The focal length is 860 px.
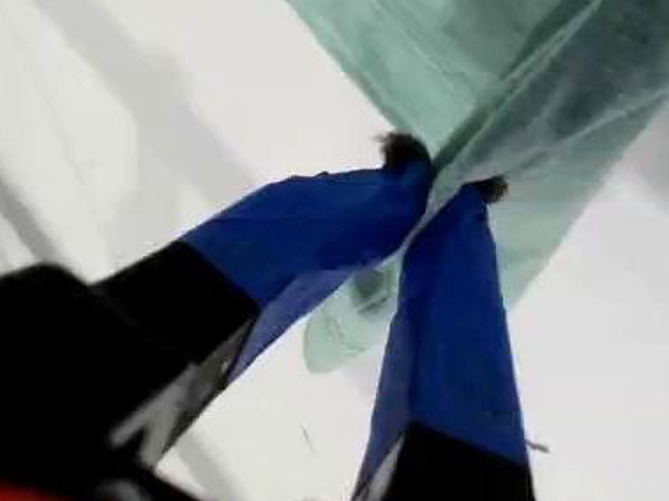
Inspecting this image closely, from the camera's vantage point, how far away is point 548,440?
0.734 feet

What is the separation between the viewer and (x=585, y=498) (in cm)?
22.3

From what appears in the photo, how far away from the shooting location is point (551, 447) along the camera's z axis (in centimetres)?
22.4

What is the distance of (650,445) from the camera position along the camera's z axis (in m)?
0.20

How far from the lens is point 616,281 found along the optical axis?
0.609 ft

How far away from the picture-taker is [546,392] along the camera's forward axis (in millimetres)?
217

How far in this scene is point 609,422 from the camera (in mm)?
206

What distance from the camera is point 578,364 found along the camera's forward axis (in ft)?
0.67

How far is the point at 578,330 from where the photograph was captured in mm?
200
